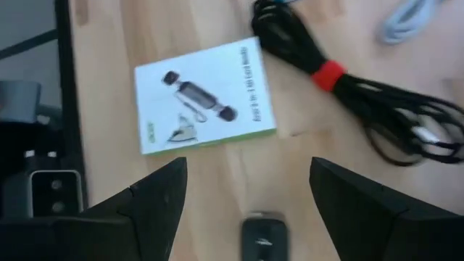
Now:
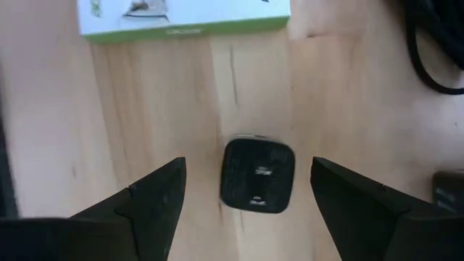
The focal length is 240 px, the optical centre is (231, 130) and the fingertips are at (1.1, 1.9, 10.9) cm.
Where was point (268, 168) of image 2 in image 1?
[270, 241]
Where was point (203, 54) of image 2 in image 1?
[221, 157]
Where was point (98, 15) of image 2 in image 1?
[153, 141]
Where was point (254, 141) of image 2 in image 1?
[260, 220]
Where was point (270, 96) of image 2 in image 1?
[271, 180]
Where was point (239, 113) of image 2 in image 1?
[250, 195]
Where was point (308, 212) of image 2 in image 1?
out of view
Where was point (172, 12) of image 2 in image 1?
[199, 134]
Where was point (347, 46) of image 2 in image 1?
[321, 139]
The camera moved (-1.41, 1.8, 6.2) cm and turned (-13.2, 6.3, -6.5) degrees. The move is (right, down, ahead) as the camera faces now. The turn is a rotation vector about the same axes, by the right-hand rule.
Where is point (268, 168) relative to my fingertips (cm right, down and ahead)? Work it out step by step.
Same point in image 1: (270, 241)
Lens distortion: small
Without the rotation = (270, 241) rotated by (13.2, -6.3, 6.5) degrees = (233, 181)
Shift in x = 233 − 268 = -35 px
Pixels from centre = 233 − 231 = 2 px
Depth = (focal length × move right − pixels from centre × move ahead) / shift = (240 × (-1.41) − 2 × 6.2) / (-35) = (-338.4 − 12.4) / (-35) = -350.8 / (-35) = 10.0 cm
Right of the camera = (x − centre x) × depth / focal length = (268 − 231) × 10.0 / 240 = 1.5 cm
Down from the camera = (y − centre y) × depth / focal length = (168 − 130) × 10.0 / 240 = 1.6 cm
Offset = (right, down, depth) − fingertips = (1.5, 1.6, 10.0) − (1.1, 1.9, 10.9) = (0.4, -0.3, -0.9) cm
Is that point where the fingertips would close? yes
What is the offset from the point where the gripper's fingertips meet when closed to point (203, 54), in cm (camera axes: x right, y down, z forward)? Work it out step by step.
Same point in image 1: (221, 157)
Lens distortion: small
Without the rotation = (221, 157) rotated by (13.2, -6.3, 6.5) degrees = (194, 99)
Shift in y = 99 − 54 = 45 px
Pixels from centre = 99 − 130 = -31 px
Depth = (focal length × move down − pixels from centre × move ahead) / shift = (240 × 1.8 − (-31) × 6.2) / 45 = (432 − (-192.2)) / 45 = 624.2 / 45 = 13.9 cm
Right of the camera = (x − centre x) × depth / focal length = (203 − 231) × 13.9 / 240 = -1.6 cm
Down from the camera = (y − centre y) × depth / focal length = (54 − 130) × 13.9 / 240 = -4.4 cm
Offset = (right, down, depth) − fingertips = (-1.6, -4.4, 13.9) − (1.1, 1.9, 10.9) = (-2.7, -6.3, 3.0) cm
Is that point where the fingertips would close? no
